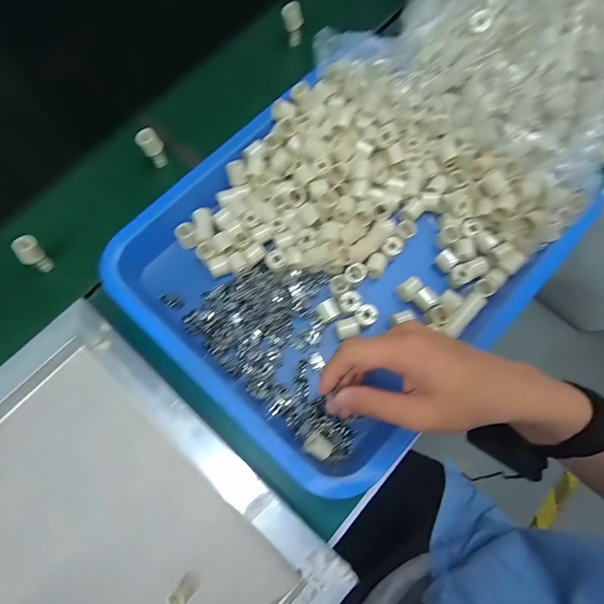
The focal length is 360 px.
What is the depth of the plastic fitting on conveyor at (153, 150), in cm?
41.5
